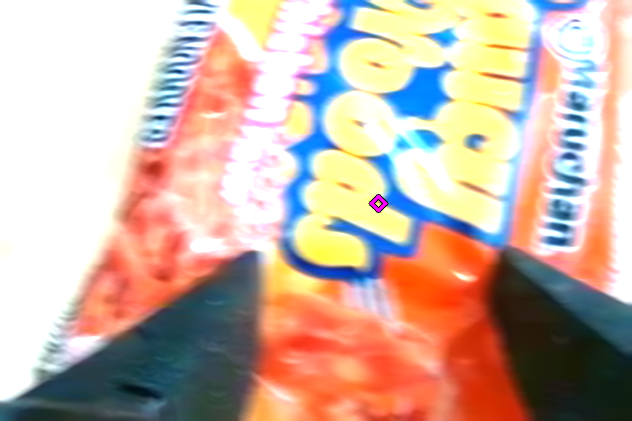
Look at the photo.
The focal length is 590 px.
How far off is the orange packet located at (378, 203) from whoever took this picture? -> The camera is 11.4 centimeters from the orange packet located at (378, 203).
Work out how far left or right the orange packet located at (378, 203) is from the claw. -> Something like 0.3 centimeters to the left.
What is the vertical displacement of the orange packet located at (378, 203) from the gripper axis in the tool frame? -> That's 1.2 centimeters up, gripper frame.
